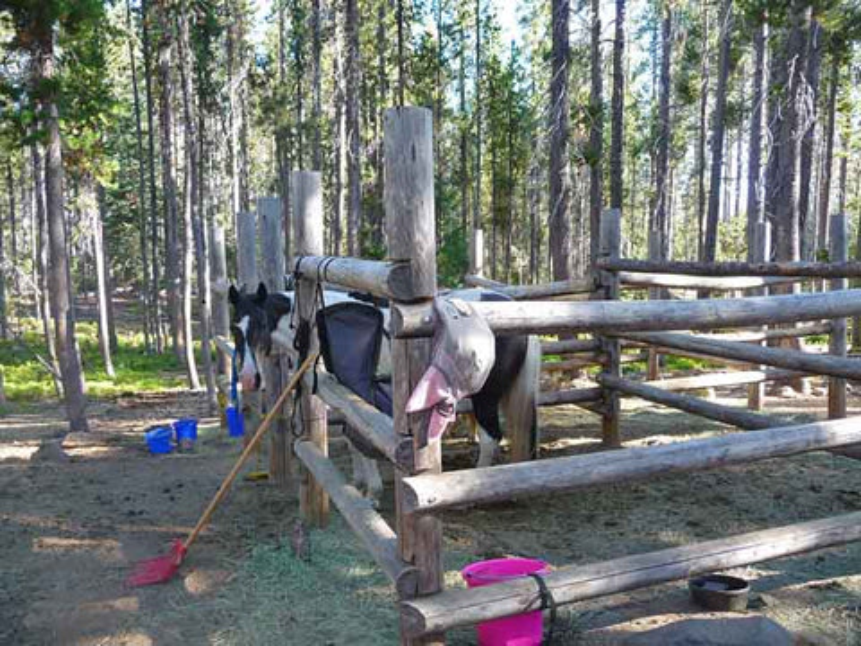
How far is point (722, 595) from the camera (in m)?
3.887
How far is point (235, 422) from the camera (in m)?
7.793
